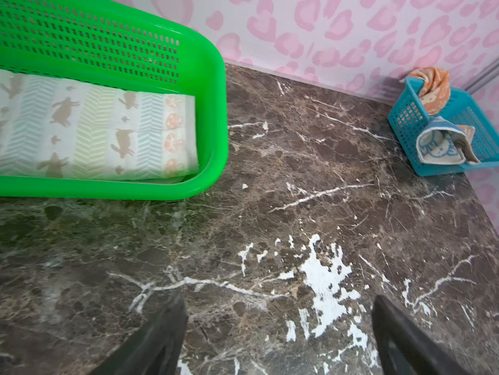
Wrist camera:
How far are the fingers' ends from the green basket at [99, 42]?
[A] 22.9 centimeters [B] 41.2 centimeters [C] 74.3 centimeters [D] 12.7 centimeters
B
Find the gripper displacement, left-right and up-down in the camera view, that aligns it with the white towel at [65, 128].
[A] left 25.0 centimeters, down 3.4 centimeters [B] right 25.0 centimeters, up 3.4 centimeters [C] right 25.0 centimeters, down 3.4 centimeters [D] left 25.0 centimeters, up 3.4 centimeters
D
Going 8 centimeters along the direction the fingers point: short of the white towel at [65, 128] still?
[A] No [B] Yes
B
